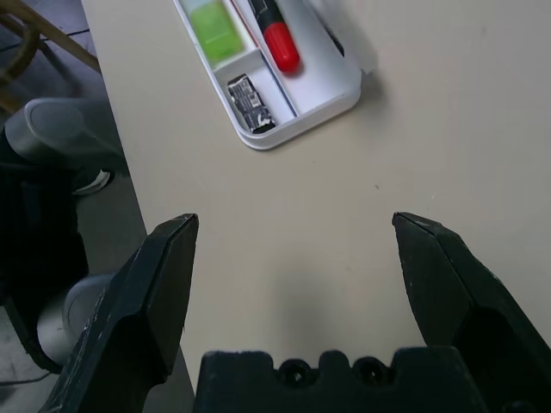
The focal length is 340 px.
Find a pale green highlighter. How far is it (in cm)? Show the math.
Pixel: (215, 30)
Edge pixels: (196, 33), (230, 17)
Span in the image = √((230 − 196)² + (33 − 17)²) = 38 px
Actual span ≈ 2.7 cm
Distance from the camera = focal length × actual span / span in the image = 340 × 2.7 / 38 = 24.2 cm
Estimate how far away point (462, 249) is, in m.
0.09
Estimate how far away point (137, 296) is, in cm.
7.8
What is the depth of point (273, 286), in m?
0.20
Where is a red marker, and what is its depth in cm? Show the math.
Pixel: (278, 38)
Edge pixels: (264, 39), (287, 29)
Span in the image = √((287 − 264)² + (39 − 29)²) = 25 px
Actual span ≈ 1.7 cm
Distance from the camera = focal length × actual span / span in the image = 340 × 1.7 / 25 = 23.1 cm
